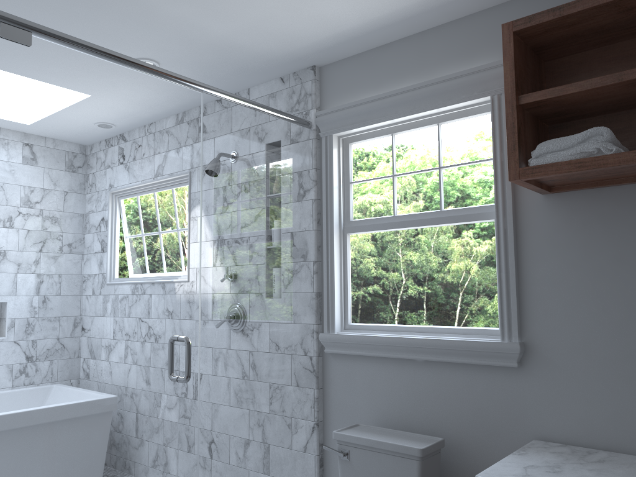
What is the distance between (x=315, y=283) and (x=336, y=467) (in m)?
0.91

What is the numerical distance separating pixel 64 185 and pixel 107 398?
2.74m

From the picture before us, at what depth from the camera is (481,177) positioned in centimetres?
1494

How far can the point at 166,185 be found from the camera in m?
6.30

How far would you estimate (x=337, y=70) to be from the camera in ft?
9.49

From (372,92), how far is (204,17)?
87 centimetres

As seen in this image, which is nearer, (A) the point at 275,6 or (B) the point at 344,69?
(A) the point at 275,6

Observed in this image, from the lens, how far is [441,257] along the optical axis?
578 inches

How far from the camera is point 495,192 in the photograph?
2.27 metres

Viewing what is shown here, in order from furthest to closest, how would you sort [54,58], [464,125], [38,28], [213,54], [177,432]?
[464,125], [54,58], [177,432], [213,54], [38,28]

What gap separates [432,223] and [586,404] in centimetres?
96

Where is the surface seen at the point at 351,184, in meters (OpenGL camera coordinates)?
(0.17, 0.28, -2.88)

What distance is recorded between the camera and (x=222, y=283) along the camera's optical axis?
5.57 meters

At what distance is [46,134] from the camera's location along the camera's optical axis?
6.42 m

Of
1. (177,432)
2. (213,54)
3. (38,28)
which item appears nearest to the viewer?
(38,28)

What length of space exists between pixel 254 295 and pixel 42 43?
131 inches

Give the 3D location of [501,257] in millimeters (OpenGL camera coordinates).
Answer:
(746, -77, -2239)

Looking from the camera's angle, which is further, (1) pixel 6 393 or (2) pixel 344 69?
(1) pixel 6 393

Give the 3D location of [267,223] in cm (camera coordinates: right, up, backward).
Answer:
(-56, 16, -612)

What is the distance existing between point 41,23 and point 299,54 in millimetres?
1196

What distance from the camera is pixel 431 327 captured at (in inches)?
97.7

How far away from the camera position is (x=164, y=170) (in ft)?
20.8
